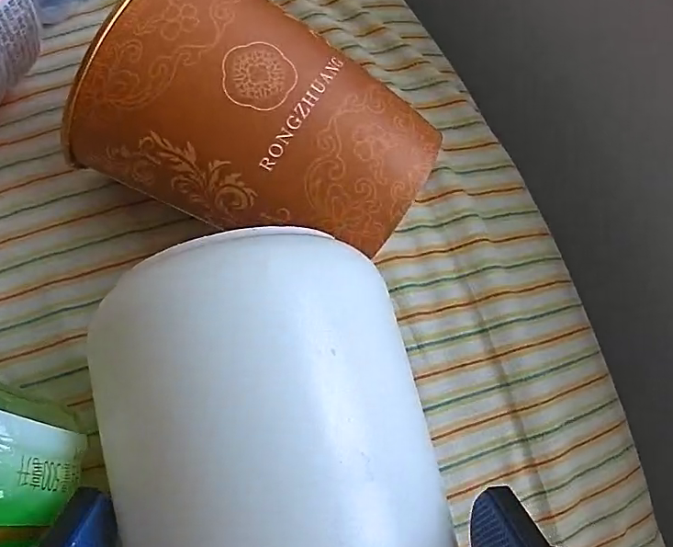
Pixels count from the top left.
(1) Let me know the depth of the white cup at (278,487). (in centimetres)
Solution: about 9 cm
(2) Report the point-to-point distance between the white cup at (278,487) and the orange paper cup at (251,101). (in centimetres)
Solution: about 8 cm
(3) Is it the orange paper cup at (251,101) or the point at (488,222) that's closer to the camera?
Solution: the orange paper cup at (251,101)
(4) How far from the camera would you say the point at (72,421) is? (in centimetres)
Solution: about 11 cm
(5) Could you estimate how far the point at (541,510) is from the camera? (in centimetres)
Solution: about 17 cm
(6) From the camera, how far is the point at (55,176)? (in centimetres)
Solution: about 17 cm
(7) please estimate depth for the point at (27,524)
(in centimetres)
Solution: about 9 cm
